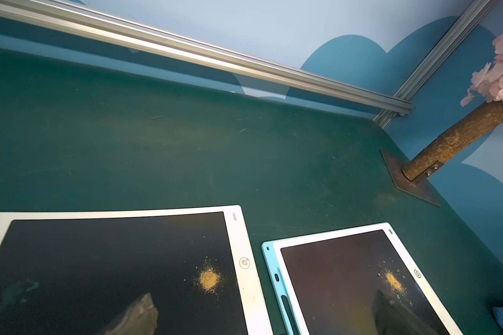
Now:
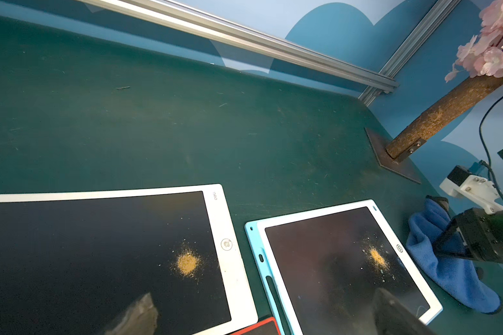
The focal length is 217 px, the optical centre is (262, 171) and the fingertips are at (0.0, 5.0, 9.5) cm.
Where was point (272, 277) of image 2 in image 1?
[287, 297]
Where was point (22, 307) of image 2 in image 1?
[70, 311]
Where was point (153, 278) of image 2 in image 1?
[178, 292]
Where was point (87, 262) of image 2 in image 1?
[123, 274]
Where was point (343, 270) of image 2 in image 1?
[358, 294]
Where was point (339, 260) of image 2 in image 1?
[354, 284]
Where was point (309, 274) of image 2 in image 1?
[323, 296]
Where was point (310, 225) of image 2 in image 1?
[325, 247]
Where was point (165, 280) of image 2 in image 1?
[188, 294]
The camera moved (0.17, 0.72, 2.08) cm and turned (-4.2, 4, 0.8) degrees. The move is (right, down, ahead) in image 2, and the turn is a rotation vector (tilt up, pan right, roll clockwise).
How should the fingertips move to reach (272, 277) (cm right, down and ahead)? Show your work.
Same point in image 1: (287, 297)
Lens distortion: small
Corrected for the turn = (287, 297) rotated by (4.2, -4, -0.8) degrees = (273, 276)
Disparity in x = 273 - 272 = 1 px, too small to triangulate
Estimated depth ≈ 24.4 cm
Right of the camera ≈ 1.1 cm
Down from the camera ≈ 11.1 cm
Offset = (right, down, depth) - fingertips = (1.1, 11.1, 24.4) - (0.0, 5.0, 9.5) = (1.1, 6.1, 14.9) cm
Would the fingertips close on that exact spot? no
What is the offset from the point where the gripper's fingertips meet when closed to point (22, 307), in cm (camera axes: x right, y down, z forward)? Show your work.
Same point in image 1: (70, 311)
Lens distortion: small
Corrected for the turn = (70, 311) rotated by (4.2, -4, -0.8) degrees = (53, 300)
Disparity in x = 53 - 22 = 31 px
Pixels from centre = 53 - 262 = -209 px
Depth = (focal length × move right - pixels from centre × move ahead) / disparity = (217 × 0.17 - (-209) × 2.08) / 31 = (36.89 - (-434.72)) / 31 = 471.61 / 31 = 15.2 cm
Right of the camera ≈ -17.0 cm
Down from the camera ≈ 8.8 cm
Offset = (right, down, depth) - fingertips = (-17.0, 8.8, 15.2) - (0.0, 5.0, 9.5) = (-17.0, 3.8, 5.7) cm
Would the fingertips close on that exact spot? no
